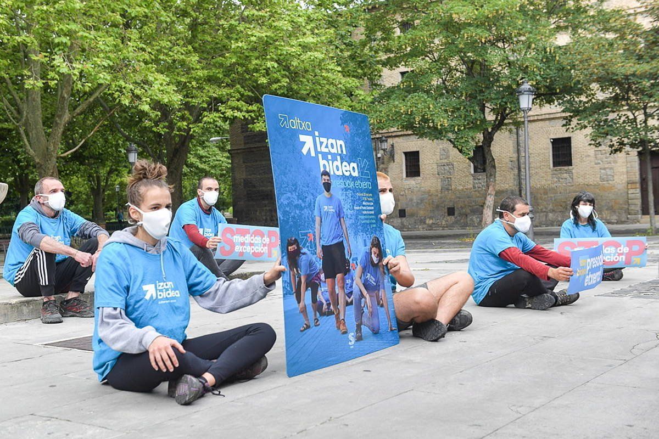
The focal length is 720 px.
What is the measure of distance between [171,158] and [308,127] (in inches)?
883

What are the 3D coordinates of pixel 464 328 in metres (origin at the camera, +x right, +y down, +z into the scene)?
(1.27, 1.02, 6.76)

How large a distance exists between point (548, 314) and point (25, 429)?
550cm

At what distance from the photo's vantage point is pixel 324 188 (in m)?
5.18

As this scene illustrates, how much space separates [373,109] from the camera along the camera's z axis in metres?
26.4

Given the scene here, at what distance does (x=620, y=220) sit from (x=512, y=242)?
27.6 m

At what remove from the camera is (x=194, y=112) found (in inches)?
1013

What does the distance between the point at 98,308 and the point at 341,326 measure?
179cm

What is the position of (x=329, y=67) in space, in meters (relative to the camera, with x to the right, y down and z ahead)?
(-0.01, -5.11, 24.22)

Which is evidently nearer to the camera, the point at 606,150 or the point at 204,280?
the point at 204,280

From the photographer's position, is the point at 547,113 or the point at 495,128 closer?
the point at 495,128

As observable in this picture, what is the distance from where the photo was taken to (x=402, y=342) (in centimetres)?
612

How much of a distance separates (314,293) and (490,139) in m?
24.8

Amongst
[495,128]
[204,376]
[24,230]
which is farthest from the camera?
[495,128]

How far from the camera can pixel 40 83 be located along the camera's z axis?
55.0 ft

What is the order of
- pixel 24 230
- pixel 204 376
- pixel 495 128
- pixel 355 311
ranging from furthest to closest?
pixel 495 128 → pixel 24 230 → pixel 355 311 → pixel 204 376

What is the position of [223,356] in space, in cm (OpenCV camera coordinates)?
(-66, 86, 453)

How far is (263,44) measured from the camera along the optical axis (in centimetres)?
2364

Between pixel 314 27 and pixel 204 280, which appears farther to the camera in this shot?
pixel 314 27

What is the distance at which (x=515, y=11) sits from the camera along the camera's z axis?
25172 mm

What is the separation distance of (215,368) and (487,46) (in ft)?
76.0

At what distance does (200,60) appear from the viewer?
25000mm

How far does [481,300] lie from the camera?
8.14 metres
